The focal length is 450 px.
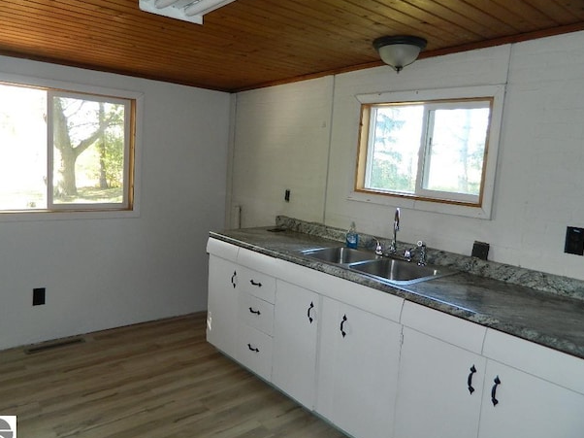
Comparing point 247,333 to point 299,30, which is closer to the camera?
point 299,30

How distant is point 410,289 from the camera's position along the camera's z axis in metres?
2.08

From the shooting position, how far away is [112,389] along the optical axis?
2.85 meters

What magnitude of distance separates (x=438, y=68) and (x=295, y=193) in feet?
4.95

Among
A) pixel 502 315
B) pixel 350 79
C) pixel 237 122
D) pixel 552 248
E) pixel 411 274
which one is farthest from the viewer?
pixel 237 122

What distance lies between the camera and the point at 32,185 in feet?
11.2

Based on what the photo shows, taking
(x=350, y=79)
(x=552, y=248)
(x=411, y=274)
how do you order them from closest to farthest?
(x=552, y=248)
(x=411, y=274)
(x=350, y=79)

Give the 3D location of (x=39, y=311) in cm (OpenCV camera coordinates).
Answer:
(-199, 72, 349)

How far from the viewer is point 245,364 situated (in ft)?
10.2

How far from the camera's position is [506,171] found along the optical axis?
2.38 m

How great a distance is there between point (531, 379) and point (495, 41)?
5.58 ft

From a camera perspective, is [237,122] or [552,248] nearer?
[552,248]

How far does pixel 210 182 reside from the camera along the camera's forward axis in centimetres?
437

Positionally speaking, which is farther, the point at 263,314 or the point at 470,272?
the point at 263,314

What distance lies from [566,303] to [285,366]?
1.58 meters

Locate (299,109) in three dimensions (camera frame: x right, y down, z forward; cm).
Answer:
(6, -89, 364)

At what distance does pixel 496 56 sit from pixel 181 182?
9.22 feet

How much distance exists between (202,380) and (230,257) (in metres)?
0.85

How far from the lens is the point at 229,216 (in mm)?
4485

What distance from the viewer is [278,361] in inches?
111

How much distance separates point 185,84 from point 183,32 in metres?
1.59

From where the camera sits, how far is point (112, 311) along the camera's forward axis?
3.87 meters

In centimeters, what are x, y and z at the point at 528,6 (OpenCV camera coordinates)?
(100, -90, 190)
